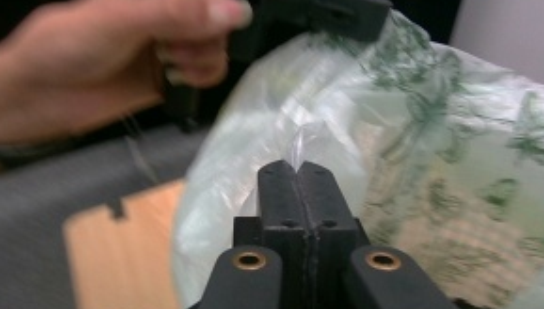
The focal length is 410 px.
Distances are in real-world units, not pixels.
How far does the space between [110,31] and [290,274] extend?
176 mm

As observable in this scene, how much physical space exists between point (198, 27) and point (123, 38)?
40 millimetres

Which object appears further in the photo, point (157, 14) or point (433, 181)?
point (433, 181)

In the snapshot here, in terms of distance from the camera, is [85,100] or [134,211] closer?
[85,100]

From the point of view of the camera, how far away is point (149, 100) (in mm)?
266

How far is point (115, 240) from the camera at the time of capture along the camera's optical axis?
0.547m

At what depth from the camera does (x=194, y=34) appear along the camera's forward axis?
214 mm

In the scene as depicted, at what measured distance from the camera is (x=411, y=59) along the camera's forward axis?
0.244 metres

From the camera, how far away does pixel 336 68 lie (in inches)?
8.80

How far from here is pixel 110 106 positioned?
0.818 ft

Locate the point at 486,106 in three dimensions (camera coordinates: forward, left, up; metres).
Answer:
(0.261, -0.134, 0.030)

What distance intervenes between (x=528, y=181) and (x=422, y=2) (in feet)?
4.767

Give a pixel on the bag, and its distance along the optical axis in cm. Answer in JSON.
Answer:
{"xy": [467, 159], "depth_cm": 27.0}

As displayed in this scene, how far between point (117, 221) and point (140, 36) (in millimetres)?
428

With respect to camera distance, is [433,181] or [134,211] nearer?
[433,181]

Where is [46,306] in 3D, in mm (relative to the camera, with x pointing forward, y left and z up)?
(1169, 672, -451)

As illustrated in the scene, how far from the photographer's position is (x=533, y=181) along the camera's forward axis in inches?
10.21

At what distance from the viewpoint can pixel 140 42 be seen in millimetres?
216
